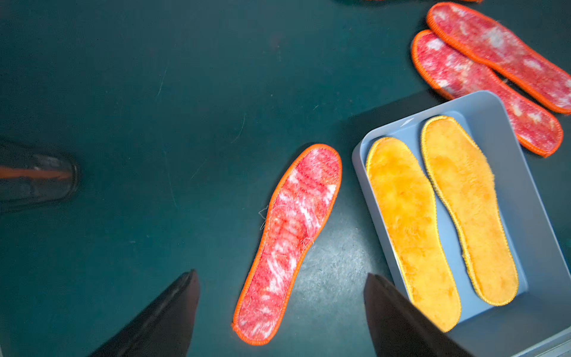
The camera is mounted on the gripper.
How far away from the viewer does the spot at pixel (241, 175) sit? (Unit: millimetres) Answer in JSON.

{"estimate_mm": 253}

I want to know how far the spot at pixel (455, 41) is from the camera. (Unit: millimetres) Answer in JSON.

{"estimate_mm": 265}

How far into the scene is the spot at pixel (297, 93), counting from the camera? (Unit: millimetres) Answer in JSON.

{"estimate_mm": 264}

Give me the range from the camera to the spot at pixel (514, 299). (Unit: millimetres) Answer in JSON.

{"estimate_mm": 258}

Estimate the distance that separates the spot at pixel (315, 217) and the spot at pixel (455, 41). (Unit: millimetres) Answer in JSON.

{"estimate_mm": 287}

